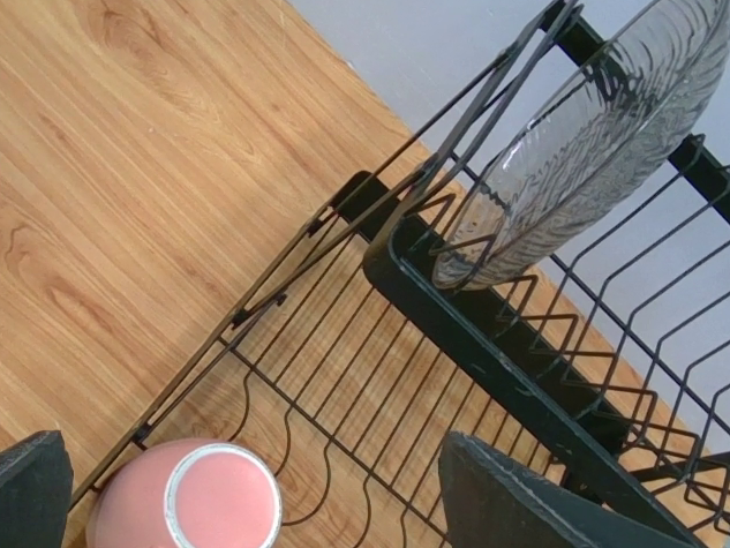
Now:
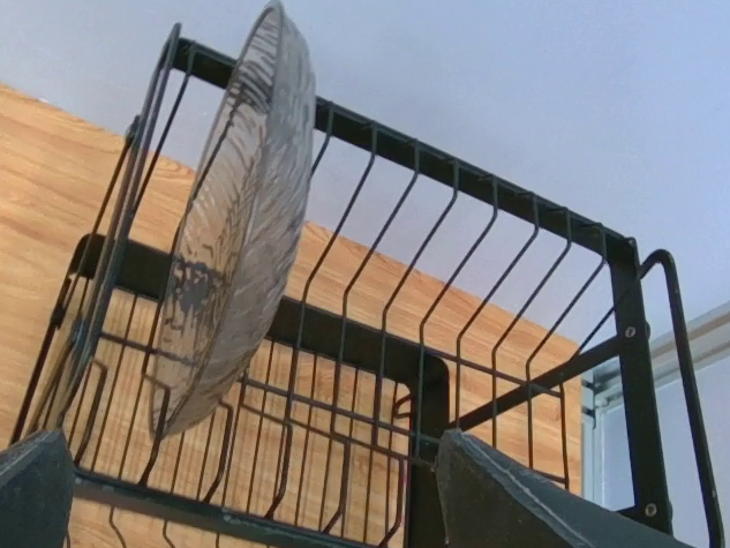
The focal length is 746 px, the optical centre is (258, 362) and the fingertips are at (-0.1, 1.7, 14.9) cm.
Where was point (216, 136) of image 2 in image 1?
[557, 99]
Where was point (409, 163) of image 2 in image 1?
[711, 192]
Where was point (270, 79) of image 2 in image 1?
[704, 19]
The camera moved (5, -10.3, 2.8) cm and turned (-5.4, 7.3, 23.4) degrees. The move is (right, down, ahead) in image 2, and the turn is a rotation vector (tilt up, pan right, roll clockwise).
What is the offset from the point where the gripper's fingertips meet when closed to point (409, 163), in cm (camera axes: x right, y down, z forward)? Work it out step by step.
Match in image 1: (711, 192)
Lens distortion: small
Corrected for the turn = (711, 192) rotated by (5.4, -7.3, -23.4) degrees = (492, -15)
Parallax in y = -15 - 163 = -178 px
Pixels from centre = -15 - 362 = -377 px
Depth = (focal length * move down - pixels from centre * move ahead) / parallax = (746 * (-10.3) - (-377) * 2.8) / (-178) = (-7683.8 - (-1055.6)) / (-178) = -6628.2 / (-178) = 37.2 cm
Right of the camera = (x - centre x) * depth / focal length = (409 - 258) * 37.2 / 746 = 7.5 cm
Down from the camera = (y - centre y) * depth / focal length = (163 - 362) * 37.2 / 746 = -9.9 cm
From the fingertips = (right, down, depth) - fingertips = (7.5, -9.9, 37.2) - (-0.1, 1.7, 14.9) = (7.6, -11.6, 22.3) cm
Between the fingers? no
